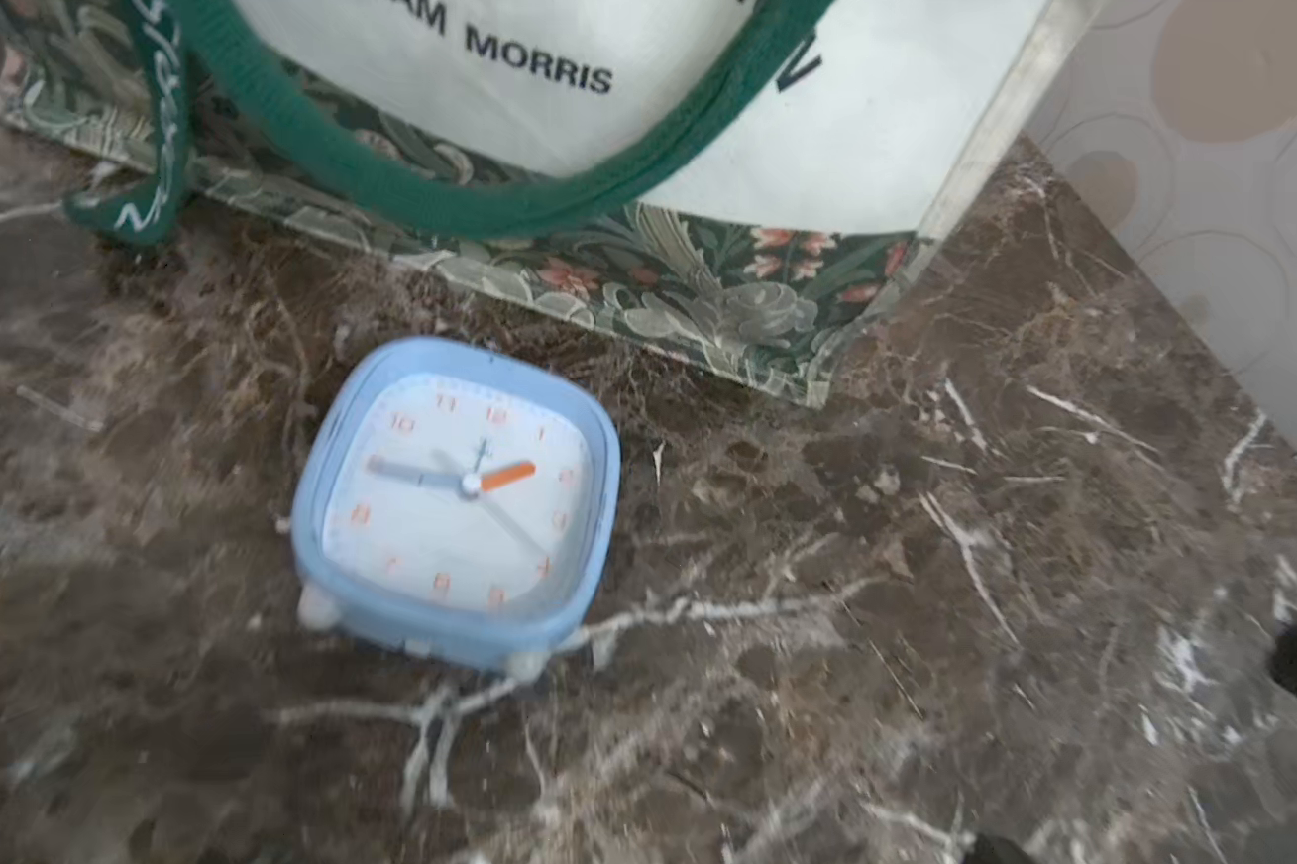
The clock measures 9.1 centimetres across.
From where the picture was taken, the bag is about 15.1 centimetres away.
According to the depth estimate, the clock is 21.1 centimetres from the camera.
